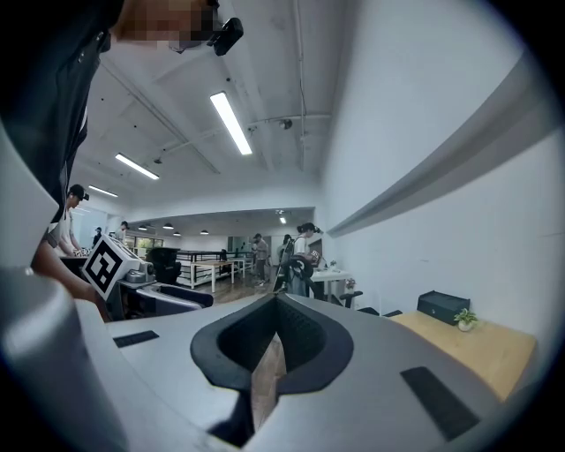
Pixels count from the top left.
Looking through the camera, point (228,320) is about 0.06 m away.
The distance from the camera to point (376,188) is 0.93 m.
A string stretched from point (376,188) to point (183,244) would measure 6.02 m.
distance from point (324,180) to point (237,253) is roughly 3.67 m
